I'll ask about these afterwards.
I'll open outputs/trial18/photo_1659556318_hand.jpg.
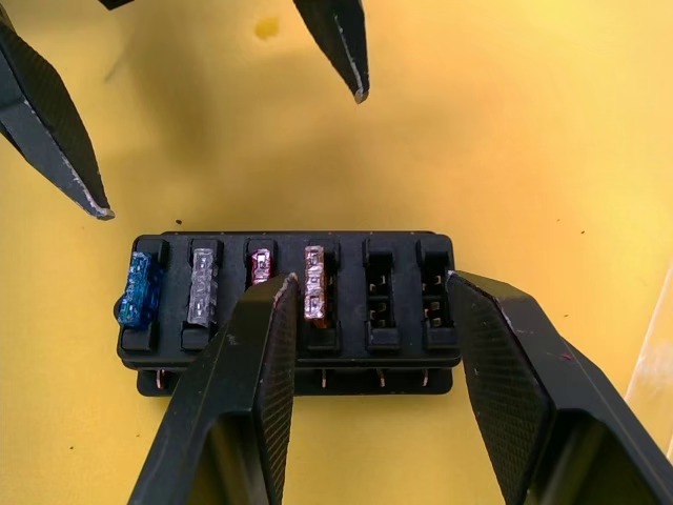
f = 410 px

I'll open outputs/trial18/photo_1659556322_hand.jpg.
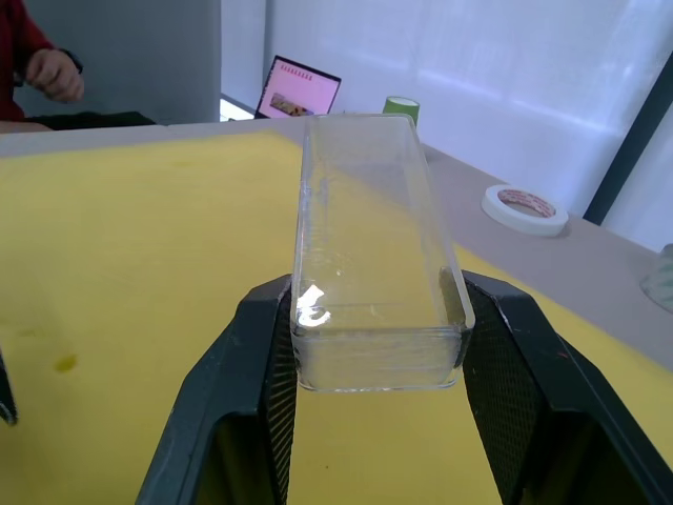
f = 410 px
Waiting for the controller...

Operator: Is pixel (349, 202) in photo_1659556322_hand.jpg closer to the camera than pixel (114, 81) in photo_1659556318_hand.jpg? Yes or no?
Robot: Yes
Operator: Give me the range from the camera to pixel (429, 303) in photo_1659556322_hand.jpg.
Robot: 8.4 centimeters
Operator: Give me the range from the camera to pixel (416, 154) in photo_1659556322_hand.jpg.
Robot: 13.1 centimeters
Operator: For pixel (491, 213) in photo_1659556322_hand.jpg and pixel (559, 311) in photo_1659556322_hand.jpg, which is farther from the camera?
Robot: Pixel (491, 213) in photo_1659556322_hand.jpg
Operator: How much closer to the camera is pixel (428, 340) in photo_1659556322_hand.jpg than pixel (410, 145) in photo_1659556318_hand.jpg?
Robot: 7.7 centimeters
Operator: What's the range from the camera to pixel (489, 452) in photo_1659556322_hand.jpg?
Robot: 7.5 centimeters
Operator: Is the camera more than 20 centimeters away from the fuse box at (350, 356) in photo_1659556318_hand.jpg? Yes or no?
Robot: No
